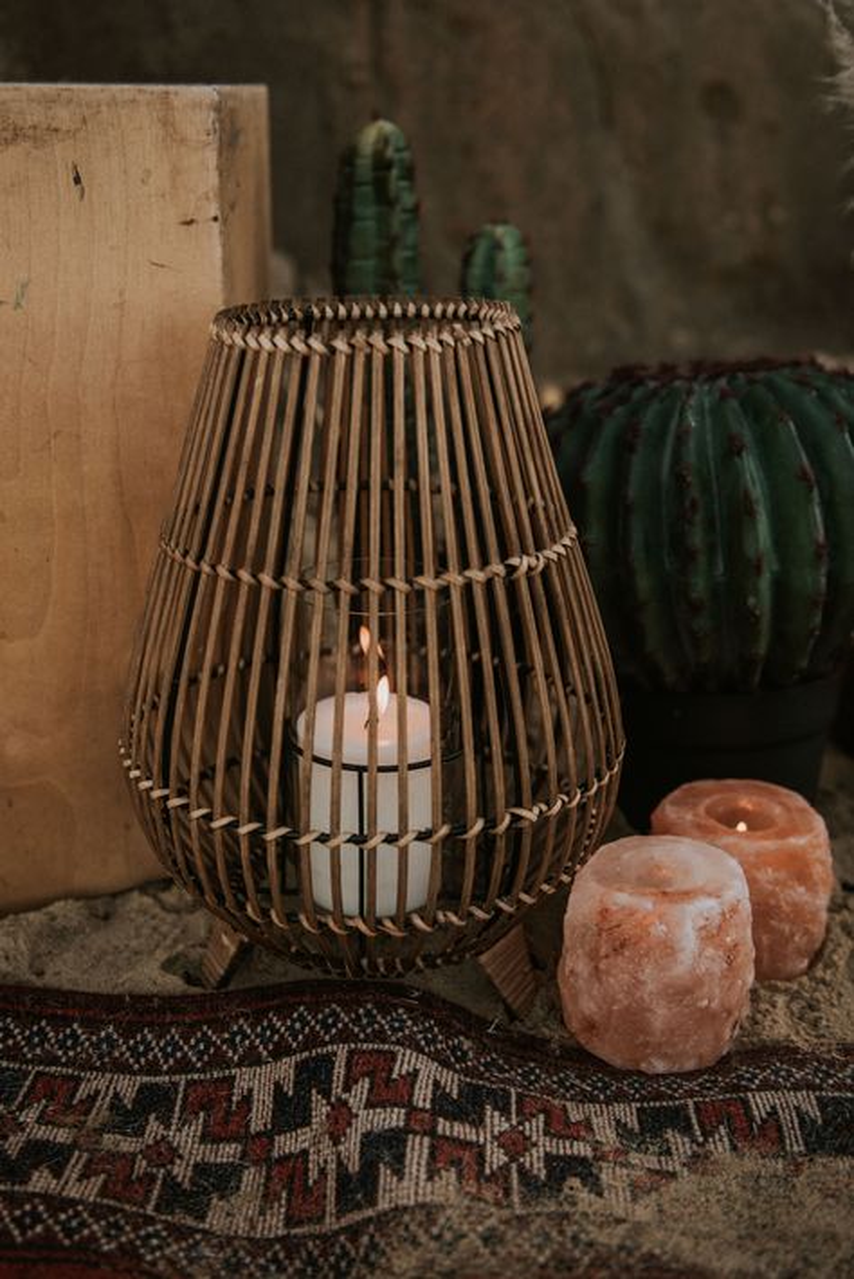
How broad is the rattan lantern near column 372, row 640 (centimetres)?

~20.3 centimetres

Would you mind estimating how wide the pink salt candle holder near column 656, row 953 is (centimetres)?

~8.3 centimetres

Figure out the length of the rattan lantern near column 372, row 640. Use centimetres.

~29.1 centimetres

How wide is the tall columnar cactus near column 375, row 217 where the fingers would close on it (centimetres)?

~4.5 centimetres

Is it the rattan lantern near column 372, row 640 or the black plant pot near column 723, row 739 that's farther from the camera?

the black plant pot

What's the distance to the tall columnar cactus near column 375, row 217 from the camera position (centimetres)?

~107.5 centimetres

